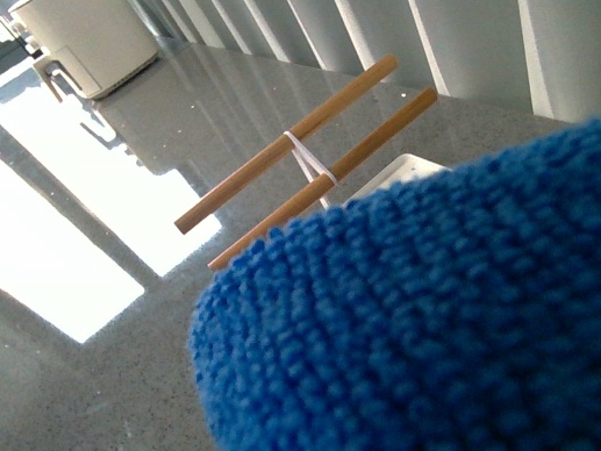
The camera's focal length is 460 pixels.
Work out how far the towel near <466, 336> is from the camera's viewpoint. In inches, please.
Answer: It's roughly 2.1 in from the lens.
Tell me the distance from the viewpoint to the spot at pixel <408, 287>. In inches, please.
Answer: Maybe 2.3 in.
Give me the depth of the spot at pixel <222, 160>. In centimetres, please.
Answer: About 76.0 cm from the camera.
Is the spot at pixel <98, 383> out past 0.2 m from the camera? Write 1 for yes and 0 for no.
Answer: 1
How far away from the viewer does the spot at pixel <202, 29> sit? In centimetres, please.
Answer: Approximately 131.9 cm.
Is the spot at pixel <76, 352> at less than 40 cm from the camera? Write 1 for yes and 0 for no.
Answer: 0
